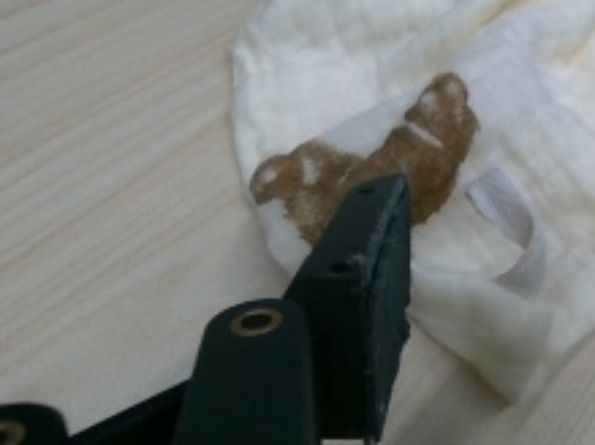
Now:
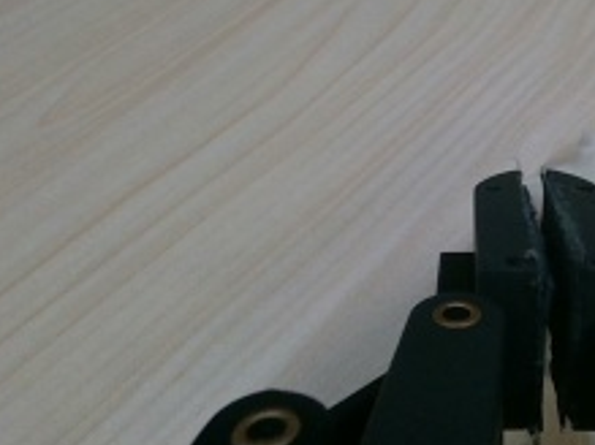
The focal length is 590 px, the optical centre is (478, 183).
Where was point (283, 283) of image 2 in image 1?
[146, 109]
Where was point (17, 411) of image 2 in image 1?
out of view
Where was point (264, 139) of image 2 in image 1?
out of view
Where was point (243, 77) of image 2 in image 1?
out of view
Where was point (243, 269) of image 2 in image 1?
[106, 94]
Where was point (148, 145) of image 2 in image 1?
out of view
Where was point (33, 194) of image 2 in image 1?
out of view
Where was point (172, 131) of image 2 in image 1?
out of view
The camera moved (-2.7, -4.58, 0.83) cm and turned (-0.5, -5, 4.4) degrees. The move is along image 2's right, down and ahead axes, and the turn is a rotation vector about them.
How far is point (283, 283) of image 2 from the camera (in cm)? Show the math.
In image 1: (146, 109)
Lens distortion: small
Without the rotation = (146, 109) rotated by (0.5, 5, -4.4) degrees = (206, 130)
Shift in y = 130 - 283 = -153 px
Pixels from centre = 130 - 183 = -53 px
Depth = (focal length · move down - pixels from centre · move ahead) / shift = (590 · (-4.58) - (-53) · 0.83) / (-153) = (-2702.2 - (-43.99)) / (-153) = -2658.21 / (-153) = 17.4 cm
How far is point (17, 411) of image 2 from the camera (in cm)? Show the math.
In image 1: out of view, so can't triangulate
Estimated depth ≈ 15.2 cm
